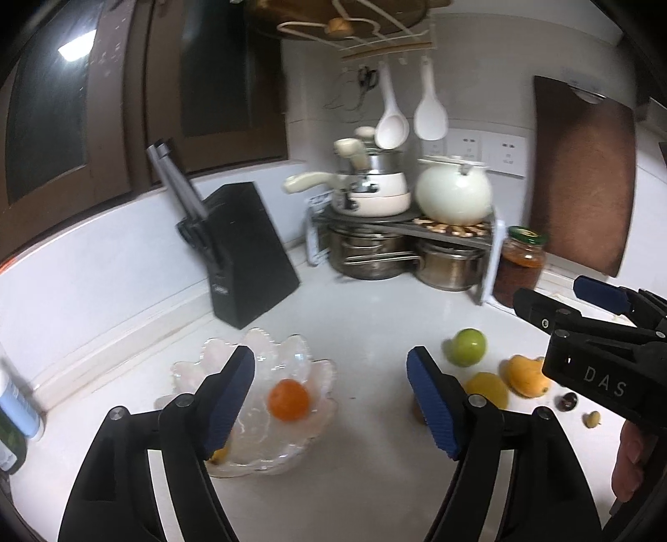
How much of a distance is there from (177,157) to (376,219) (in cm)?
36.9

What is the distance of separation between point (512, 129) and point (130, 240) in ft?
2.51

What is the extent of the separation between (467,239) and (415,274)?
0.593 feet

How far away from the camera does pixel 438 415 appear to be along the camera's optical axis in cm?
7.0

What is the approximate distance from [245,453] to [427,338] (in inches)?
11.94

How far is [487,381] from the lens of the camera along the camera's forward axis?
0.23m

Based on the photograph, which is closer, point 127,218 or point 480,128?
point 127,218

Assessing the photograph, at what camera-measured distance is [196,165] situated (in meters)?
0.43

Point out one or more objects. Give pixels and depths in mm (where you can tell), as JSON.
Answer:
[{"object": "glass bowl", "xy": [316, 367]}, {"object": "orange", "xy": [288, 400], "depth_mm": 242}]

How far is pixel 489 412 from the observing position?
0.06 meters

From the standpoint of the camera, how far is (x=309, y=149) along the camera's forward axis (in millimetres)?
566

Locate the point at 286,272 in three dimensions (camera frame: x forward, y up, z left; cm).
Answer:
(48.1, 2.1, 8.4)

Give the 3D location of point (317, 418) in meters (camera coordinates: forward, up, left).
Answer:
(0.232, -0.135, 0.014)

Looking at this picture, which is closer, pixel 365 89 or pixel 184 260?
pixel 184 260

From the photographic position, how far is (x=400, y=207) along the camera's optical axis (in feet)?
1.62

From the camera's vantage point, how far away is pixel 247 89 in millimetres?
448

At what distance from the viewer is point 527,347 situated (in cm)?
31.7

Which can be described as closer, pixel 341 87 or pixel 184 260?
pixel 184 260
